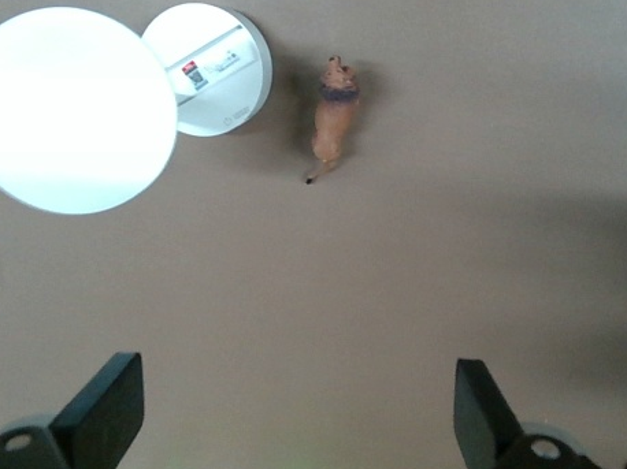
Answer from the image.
The gap from the gripper tips to the lion statue near x=331, y=114 is around 304 millimeters.
